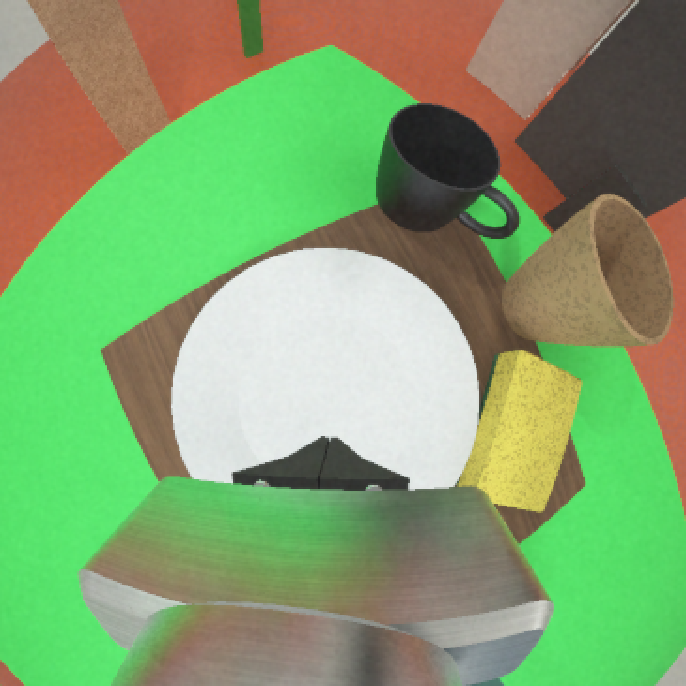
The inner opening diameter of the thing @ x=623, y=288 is 89 mm.
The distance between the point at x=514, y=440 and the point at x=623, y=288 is 148 mm.
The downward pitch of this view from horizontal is 81 deg.
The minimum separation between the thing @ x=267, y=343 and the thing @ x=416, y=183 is 38 mm.
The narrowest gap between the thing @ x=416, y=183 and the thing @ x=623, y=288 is 21 mm.
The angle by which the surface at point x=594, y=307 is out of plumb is 3 deg.
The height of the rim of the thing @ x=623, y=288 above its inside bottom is 117 mm.
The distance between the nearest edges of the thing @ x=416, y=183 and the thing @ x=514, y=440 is 87 mm.
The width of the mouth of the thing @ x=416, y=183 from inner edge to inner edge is 78 mm.
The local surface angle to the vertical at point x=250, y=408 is 90 deg.
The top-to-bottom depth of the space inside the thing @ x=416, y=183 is 67 mm.
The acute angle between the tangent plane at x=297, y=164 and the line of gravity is 90 deg.
